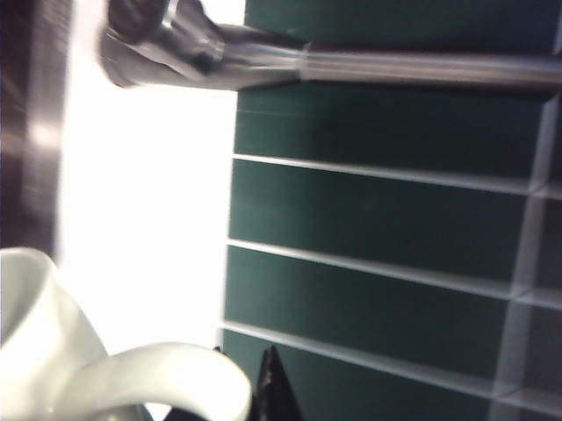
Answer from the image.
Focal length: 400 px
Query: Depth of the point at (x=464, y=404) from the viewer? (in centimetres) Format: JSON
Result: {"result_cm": 30.5}
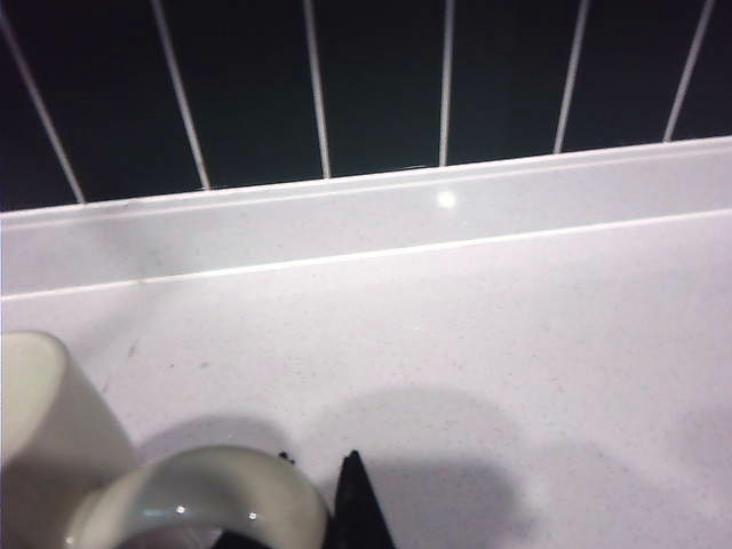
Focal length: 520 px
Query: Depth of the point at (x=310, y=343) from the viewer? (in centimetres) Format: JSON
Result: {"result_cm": 30.3}
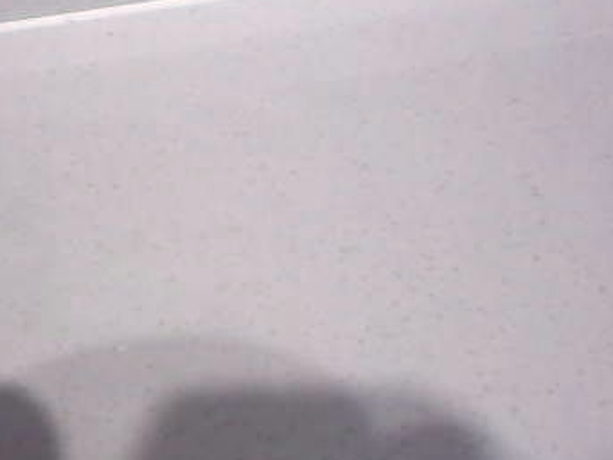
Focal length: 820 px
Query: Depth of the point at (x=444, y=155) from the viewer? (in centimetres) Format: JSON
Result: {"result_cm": 26.7}
